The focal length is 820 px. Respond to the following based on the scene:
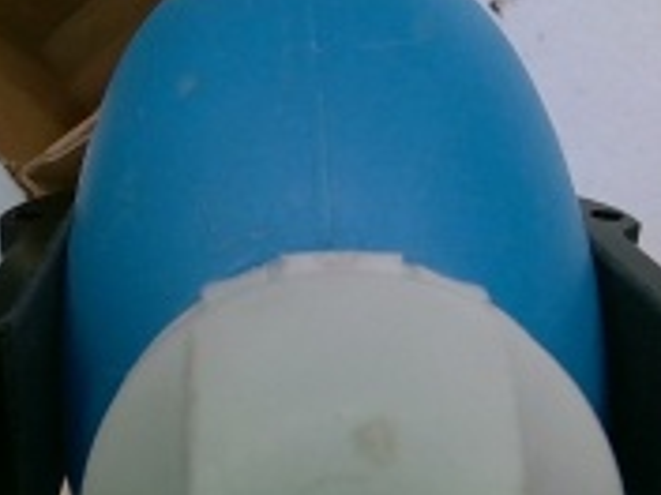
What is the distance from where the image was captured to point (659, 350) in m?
0.085

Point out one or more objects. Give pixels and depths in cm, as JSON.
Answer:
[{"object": "blue bottle", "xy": [324, 159], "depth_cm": 8.0}]

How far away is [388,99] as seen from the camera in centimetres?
8.6

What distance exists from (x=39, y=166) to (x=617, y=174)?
0.266 metres

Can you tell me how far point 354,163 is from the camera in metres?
0.081

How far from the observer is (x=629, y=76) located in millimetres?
387

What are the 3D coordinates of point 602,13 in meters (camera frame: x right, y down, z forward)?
(0.123, -0.108, 0.386)

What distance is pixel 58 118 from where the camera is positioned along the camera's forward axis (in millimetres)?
328

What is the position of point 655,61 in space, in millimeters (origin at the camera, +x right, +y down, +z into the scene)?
(146, -85, 386)

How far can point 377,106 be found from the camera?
0.085 meters

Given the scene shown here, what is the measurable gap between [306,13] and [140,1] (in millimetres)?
328

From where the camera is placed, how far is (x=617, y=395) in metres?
0.092

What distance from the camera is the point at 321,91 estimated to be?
85mm
